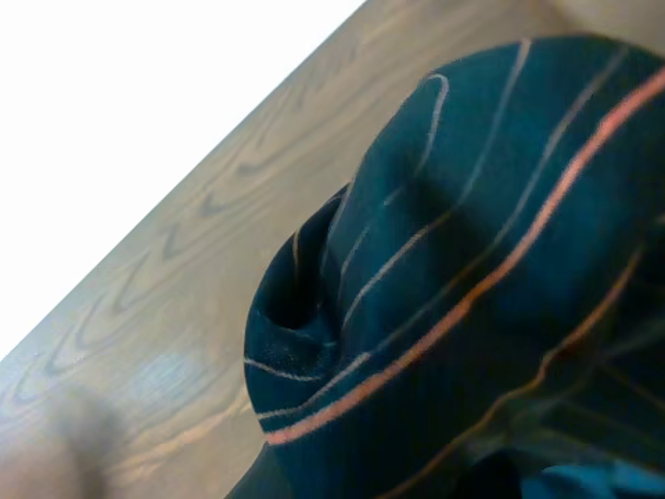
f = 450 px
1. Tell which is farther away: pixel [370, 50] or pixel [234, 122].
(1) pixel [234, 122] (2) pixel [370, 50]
1
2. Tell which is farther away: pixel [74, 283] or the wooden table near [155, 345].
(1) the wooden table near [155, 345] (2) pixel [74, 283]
2
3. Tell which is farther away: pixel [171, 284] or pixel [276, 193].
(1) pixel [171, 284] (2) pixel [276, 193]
1
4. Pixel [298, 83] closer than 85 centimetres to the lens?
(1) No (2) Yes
2
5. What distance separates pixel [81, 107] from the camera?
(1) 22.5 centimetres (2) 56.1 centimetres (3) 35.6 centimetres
2
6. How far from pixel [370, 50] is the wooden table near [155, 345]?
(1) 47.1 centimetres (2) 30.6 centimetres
1
